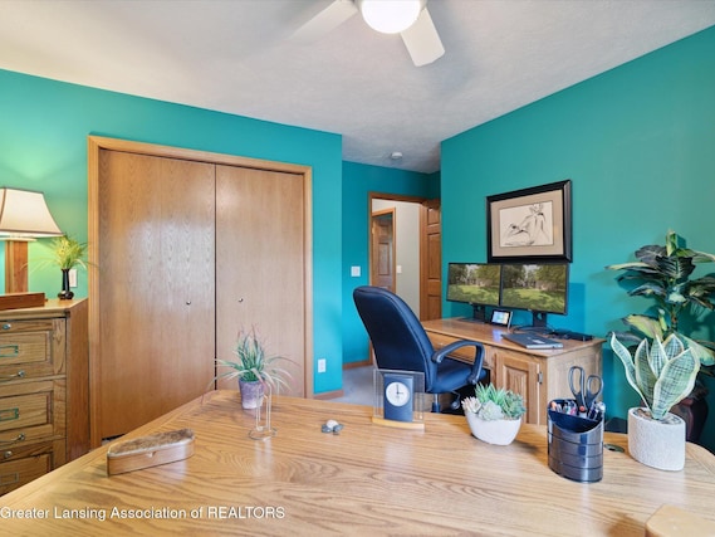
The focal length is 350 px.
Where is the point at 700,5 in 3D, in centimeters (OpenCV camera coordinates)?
(167, -128, 166)

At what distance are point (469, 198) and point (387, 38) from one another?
5.69 ft

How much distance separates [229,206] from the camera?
293cm

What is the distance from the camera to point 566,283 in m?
2.22

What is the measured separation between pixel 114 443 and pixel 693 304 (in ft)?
8.73

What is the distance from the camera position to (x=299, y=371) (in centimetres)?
321

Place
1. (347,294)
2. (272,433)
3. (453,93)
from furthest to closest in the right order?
(347,294), (453,93), (272,433)

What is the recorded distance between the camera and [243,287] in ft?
9.82

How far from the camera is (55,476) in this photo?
32.4 inches

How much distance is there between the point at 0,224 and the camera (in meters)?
1.81

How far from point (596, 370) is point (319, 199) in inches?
101

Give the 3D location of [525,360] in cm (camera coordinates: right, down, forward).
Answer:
(98, 53, 200)

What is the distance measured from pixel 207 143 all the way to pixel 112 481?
2.59 m

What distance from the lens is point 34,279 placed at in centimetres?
233

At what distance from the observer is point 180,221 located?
2743mm

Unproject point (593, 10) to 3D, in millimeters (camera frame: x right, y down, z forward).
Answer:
(1156, -1260, 1676)

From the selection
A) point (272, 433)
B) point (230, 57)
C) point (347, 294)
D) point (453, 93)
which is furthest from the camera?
point (347, 294)

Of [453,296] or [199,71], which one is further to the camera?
[453,296]

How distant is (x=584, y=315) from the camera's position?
239 cm

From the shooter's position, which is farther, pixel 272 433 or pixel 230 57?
pixel 230 57

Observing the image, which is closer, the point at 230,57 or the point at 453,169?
the point at 230,57

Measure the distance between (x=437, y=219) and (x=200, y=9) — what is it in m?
3.46

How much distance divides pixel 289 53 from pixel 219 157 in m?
1.13
